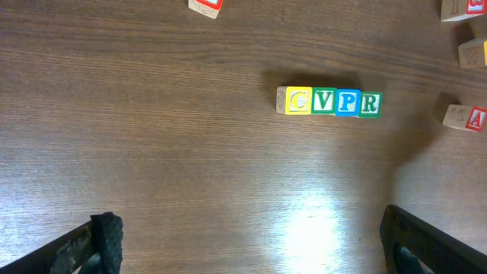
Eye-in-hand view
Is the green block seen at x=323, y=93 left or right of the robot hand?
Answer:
The answer is right.
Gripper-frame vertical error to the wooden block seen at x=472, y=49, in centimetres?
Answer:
The TCP, moving up or down in the end effector's frame to center on the wooden block seen at x=472, y=49, needs to go 3.4 centimetres up.
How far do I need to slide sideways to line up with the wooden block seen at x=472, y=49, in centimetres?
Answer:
29.9 centimetres right to line up with the wooden block seen at x=472, y=49.
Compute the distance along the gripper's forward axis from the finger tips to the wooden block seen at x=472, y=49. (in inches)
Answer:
10.5 inches from the fingertips.
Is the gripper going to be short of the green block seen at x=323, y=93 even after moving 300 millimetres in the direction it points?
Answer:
no
